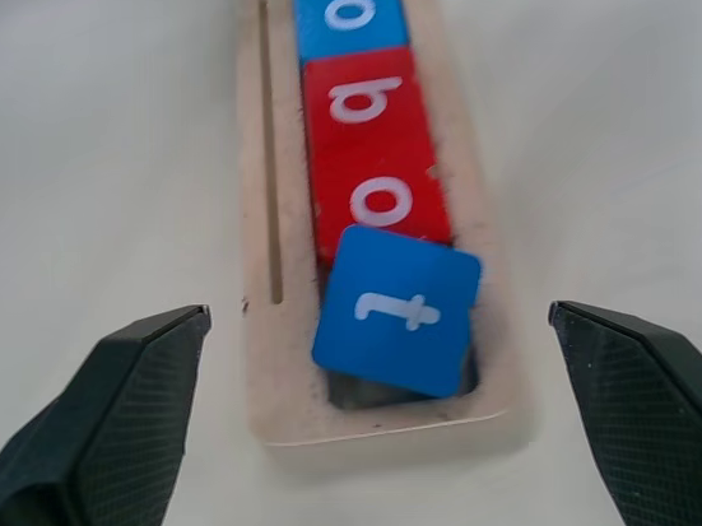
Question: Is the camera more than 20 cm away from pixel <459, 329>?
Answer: no

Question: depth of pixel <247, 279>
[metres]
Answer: Maybe 0.123 m.

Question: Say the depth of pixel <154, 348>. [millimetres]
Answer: It's about 75 mm away.

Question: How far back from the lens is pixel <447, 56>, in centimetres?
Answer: 14.5 cm.

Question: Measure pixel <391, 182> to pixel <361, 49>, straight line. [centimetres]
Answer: roughly 4.5 cm

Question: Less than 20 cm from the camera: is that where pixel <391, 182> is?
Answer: yes

